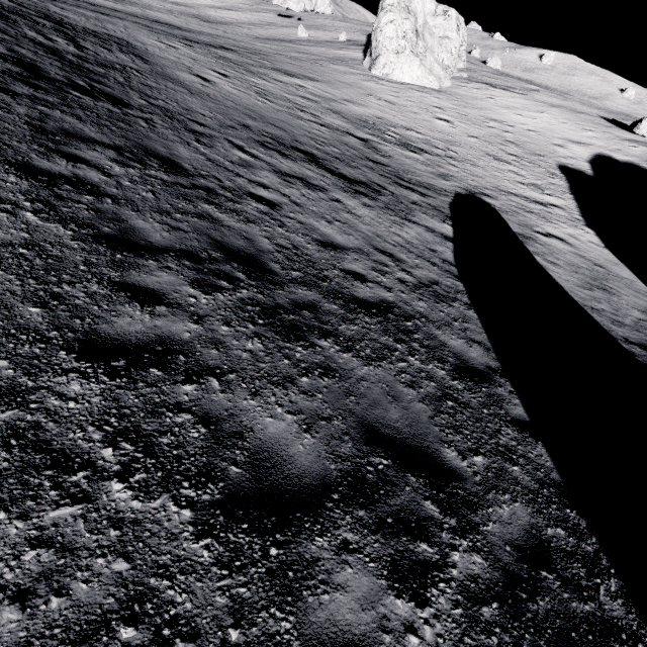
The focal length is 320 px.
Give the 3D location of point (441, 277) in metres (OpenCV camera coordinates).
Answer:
(3.09, -1.21, 8.50)

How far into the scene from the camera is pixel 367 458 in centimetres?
345

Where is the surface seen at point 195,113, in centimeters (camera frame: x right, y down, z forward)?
(-444, -728, 1123)

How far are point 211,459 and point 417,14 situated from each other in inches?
1777

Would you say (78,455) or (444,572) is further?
(444,572)

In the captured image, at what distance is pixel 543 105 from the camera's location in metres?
32.0

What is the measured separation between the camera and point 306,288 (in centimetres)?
578

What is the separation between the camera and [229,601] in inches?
86.0

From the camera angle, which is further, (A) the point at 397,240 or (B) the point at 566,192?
(B) the point at 566,192

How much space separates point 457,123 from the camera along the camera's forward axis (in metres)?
25.2

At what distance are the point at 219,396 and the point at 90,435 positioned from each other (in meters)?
1.10

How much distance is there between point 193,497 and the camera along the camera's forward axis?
257 cm

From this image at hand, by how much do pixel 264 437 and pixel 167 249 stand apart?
3452 mm

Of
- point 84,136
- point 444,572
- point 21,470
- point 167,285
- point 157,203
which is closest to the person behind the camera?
point 21,470

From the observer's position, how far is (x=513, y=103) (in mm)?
31094

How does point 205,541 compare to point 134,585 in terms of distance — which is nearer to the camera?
point 134,585

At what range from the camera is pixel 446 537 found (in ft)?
10.2

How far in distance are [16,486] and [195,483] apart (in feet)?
3.80

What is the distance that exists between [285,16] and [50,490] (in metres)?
92.1

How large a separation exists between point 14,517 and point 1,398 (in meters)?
1.00

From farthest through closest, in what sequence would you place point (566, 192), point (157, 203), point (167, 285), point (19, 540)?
point (566, 192), point (157, 203), point (167, 285), point (19, 540)

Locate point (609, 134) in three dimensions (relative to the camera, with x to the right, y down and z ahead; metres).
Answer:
(24.91, -16.45, 28.22)

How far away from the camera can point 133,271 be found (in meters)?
4.34
